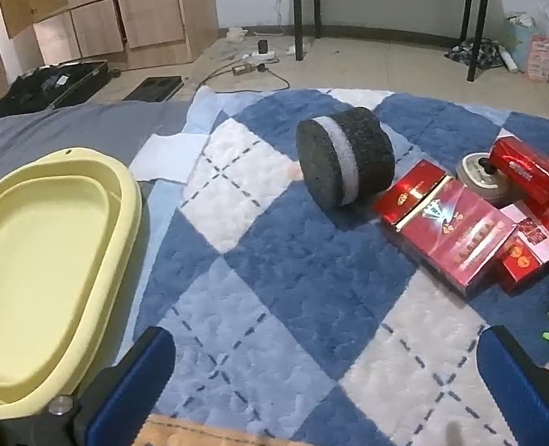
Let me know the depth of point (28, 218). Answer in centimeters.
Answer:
32.6 cm.
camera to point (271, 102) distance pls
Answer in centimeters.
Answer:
37.7 cm.
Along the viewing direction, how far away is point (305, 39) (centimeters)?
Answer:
174.8 cm.
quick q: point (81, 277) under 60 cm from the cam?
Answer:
Yes.
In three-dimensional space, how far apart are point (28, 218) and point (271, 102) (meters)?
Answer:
0.299 m.
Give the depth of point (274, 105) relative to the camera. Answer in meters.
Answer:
0.373 m.
